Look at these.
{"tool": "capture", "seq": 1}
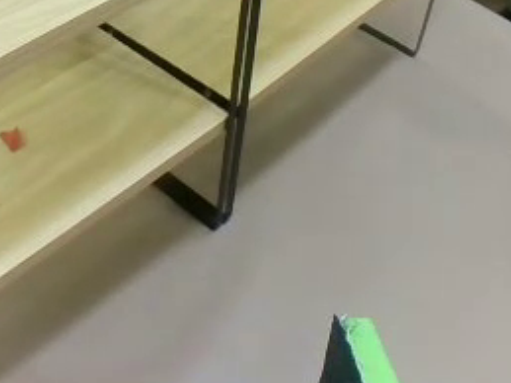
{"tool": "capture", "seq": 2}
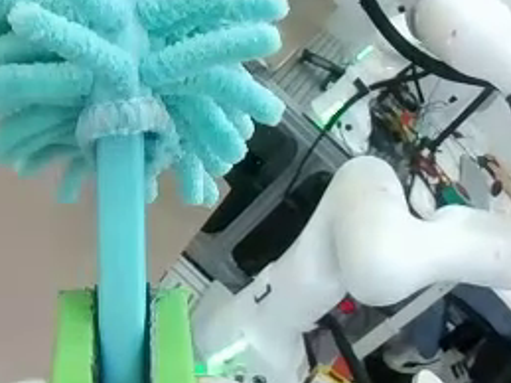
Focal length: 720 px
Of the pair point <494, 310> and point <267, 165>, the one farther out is point <267, 165>.
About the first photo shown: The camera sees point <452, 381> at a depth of 65.5 centimetres.
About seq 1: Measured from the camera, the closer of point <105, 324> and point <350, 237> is point <105, 324>.
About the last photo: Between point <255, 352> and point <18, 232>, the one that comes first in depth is point <18, 232>.
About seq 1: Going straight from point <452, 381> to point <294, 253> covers 20.4 centimetres.
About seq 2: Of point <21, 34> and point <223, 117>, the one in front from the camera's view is point <21, 34>.
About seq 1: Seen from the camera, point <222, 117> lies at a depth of 60.9 centimetres.
